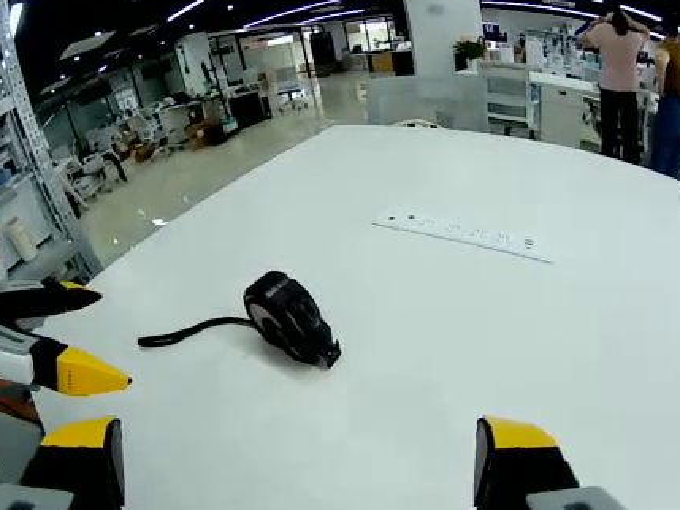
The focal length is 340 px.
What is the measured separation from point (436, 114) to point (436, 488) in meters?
1.12

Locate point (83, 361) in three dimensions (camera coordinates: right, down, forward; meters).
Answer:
(-0.155, 0.065, 0.154)

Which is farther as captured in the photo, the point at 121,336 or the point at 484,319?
the point at 121,336

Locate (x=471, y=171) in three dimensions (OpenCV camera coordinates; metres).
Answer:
(0.294, -0.184, 0.691)

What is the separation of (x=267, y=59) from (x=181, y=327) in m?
6.26

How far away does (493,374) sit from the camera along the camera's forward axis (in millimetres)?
296

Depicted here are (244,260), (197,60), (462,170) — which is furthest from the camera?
(197,60)

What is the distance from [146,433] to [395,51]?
237.53 inches

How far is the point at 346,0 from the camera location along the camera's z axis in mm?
5004

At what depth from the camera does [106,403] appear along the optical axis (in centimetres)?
30.7

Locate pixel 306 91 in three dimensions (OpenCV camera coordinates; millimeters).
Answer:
(-534, -2946, 5505)

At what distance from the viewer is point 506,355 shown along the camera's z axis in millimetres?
312

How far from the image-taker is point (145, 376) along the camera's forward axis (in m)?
0.34

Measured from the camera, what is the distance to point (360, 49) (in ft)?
18.18

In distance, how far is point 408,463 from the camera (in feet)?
0.78

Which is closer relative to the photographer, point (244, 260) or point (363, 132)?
point (244, 260)

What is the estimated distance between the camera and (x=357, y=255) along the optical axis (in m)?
0.49

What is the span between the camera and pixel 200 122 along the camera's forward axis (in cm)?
471.0

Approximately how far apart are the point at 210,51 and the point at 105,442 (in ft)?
21.94

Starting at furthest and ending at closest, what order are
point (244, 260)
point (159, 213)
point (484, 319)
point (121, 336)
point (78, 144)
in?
point (78, 144) → point (159, 213) → point (244, 260) → point (121, 336) → point (484, 319)

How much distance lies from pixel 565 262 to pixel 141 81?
6.79 metres

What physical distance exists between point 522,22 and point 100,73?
7.67 m

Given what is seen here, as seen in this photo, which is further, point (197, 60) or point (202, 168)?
point (197, 60)
